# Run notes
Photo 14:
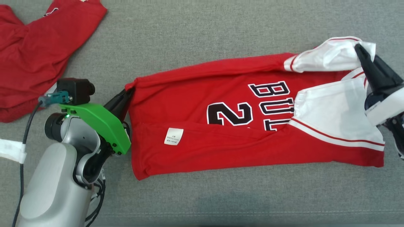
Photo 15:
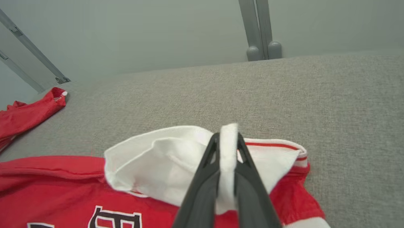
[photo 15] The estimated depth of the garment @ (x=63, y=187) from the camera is two hundred twenty-nine millimetres.
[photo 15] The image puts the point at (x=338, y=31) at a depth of four hundred forty-one millimetres.
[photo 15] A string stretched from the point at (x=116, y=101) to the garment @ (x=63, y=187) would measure one hundred fifty-four millimetres.
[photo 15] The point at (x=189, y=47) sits six hundred fourteen millimetres from the camera.
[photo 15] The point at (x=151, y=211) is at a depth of one hundred seventy-six millimetres.
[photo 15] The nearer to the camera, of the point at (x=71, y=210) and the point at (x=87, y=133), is the point at (x=71, y=210).
